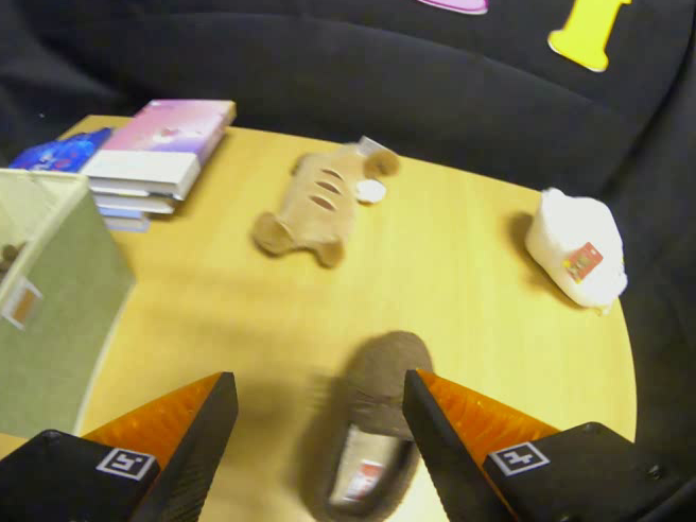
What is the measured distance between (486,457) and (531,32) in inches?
28.20

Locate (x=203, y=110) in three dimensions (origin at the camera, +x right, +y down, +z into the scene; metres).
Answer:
(-0.229, -0.273, 0.472)

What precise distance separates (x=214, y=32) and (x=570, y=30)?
69.3 centimetres

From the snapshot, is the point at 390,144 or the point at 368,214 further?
the point at 390,144

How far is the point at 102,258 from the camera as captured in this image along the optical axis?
0.282m

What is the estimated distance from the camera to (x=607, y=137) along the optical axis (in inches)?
23.62

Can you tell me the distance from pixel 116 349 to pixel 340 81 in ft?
2.017

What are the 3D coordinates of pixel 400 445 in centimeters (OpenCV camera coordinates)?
(4.2, 15.8, 22.6)

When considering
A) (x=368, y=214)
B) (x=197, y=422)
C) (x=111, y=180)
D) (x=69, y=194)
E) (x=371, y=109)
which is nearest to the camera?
(x=197, y=422)

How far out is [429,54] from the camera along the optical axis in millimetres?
513

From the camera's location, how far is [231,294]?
14.48 inches

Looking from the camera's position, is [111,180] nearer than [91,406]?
No

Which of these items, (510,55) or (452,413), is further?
(510,55)

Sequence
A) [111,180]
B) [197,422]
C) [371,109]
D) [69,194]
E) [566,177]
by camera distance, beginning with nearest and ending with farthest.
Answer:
[197,422], [69,194], [111,180], [371,109], [566,177]

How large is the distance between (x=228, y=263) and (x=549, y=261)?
1.373 feet

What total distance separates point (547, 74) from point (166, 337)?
0.797 m

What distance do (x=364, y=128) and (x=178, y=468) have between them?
2.311 feet

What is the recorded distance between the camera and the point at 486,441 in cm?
8.7

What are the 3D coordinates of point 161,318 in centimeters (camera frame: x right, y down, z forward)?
(-19.6, 7.4, 33.0)

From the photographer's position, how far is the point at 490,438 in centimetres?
8.8

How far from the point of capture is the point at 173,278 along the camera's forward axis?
1.198 ft

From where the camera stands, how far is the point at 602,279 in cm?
37.0

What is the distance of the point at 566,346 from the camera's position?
1.235ft
